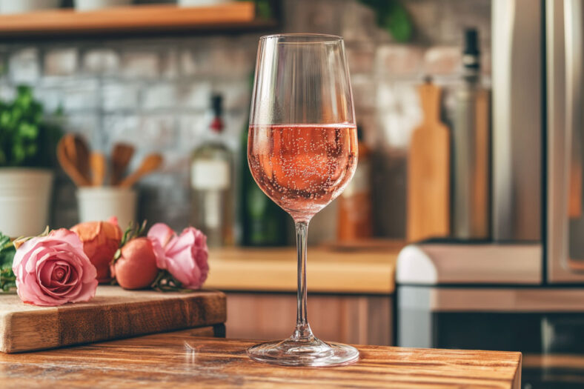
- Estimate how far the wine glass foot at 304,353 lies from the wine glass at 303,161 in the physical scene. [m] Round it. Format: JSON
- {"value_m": 0.14}
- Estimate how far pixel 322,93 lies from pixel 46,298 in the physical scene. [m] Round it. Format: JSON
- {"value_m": 0.25}
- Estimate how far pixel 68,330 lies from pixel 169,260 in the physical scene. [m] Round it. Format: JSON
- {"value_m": 0.11}
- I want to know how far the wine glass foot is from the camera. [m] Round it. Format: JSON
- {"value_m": 0.80}
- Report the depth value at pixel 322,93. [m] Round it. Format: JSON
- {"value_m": 0.81}
